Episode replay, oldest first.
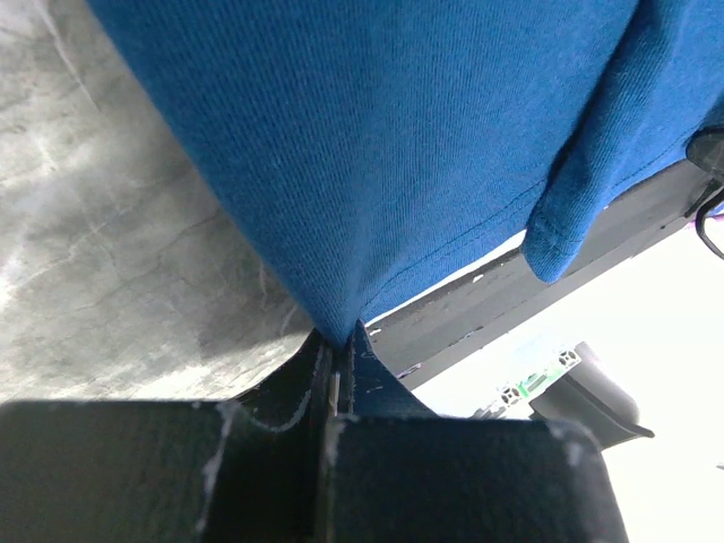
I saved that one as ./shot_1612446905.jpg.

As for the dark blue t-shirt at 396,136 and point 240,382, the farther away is point 240,382.
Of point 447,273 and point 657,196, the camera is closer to point 447,273.
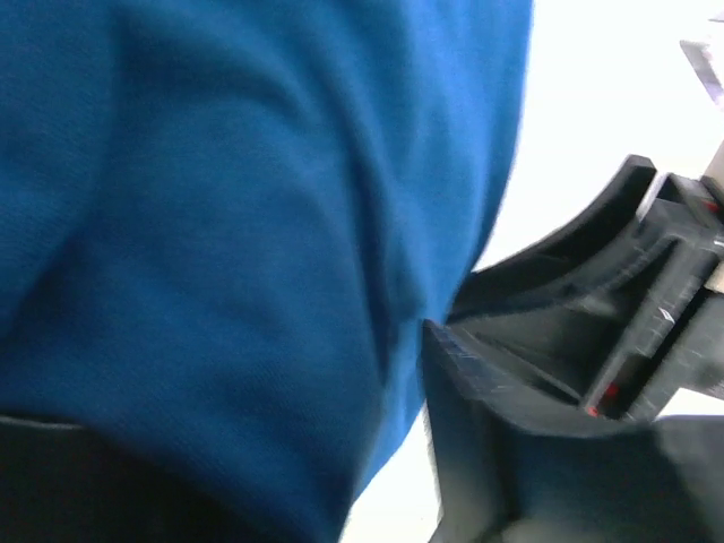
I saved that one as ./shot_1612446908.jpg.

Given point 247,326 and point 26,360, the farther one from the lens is point 247,326.
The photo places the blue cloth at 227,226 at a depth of 93 millimeters.
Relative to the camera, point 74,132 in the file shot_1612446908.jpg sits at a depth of 74 millimeters.
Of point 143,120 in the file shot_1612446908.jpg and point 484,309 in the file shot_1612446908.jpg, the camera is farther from point 484,309 in the file shot_1612446908.jpg.
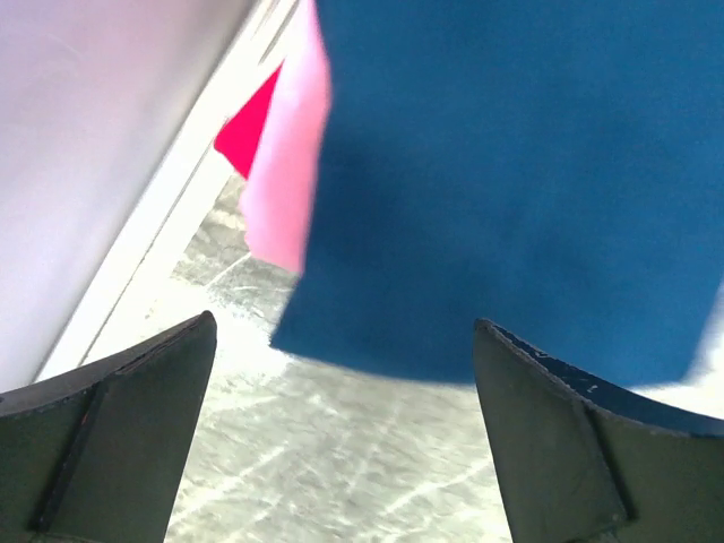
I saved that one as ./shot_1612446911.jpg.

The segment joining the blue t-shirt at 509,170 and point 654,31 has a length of 87 millimeters.
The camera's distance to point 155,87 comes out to 257 millimeters.
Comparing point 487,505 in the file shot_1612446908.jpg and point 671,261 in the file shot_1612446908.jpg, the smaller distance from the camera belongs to point 487,505 in the file shot_1612446908.jpg.
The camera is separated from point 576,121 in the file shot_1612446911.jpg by 204 millimeters.
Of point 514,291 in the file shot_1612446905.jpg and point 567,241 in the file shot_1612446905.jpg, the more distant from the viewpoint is point 514,291 in the file shot_1612446905.jpg.
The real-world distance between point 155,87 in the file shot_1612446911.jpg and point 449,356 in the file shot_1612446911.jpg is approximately 225 millimeters.
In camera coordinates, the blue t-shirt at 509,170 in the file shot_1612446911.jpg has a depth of 206 millimeters.
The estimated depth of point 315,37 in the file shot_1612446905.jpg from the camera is 63 millimeters.
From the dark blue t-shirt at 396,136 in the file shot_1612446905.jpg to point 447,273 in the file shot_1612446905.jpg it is 82 millimeters.
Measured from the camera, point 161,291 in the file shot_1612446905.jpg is 95 millimeters away.
